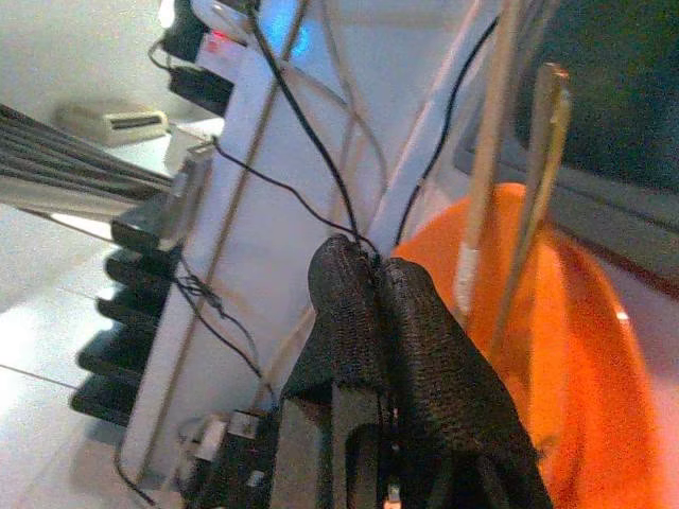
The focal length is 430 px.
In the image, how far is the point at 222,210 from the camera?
49.6 centimetres

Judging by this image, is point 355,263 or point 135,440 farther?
point 135,440

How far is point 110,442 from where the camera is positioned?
0.70 m

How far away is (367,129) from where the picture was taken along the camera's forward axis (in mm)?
475

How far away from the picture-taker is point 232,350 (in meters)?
0.58

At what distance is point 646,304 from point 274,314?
45.5cm

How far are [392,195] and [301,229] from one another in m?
0.11

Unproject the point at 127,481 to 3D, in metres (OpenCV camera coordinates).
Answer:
(-0.323, 0.337, 0.638)

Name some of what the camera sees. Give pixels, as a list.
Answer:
- chopsticks [542, 157]
- orange bowl [594, 351]

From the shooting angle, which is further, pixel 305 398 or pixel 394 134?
pixel 394 134

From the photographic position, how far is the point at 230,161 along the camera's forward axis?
0.47 meters

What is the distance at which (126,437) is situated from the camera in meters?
0.63

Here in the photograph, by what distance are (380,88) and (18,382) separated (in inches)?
30.51

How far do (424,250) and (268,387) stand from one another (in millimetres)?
429

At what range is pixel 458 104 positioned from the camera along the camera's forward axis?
0.46m

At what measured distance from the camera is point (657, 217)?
0.17 m

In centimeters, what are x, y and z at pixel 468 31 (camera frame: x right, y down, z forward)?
(12.9, -23.5, 44.4)

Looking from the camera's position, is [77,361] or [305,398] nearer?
[305,398]
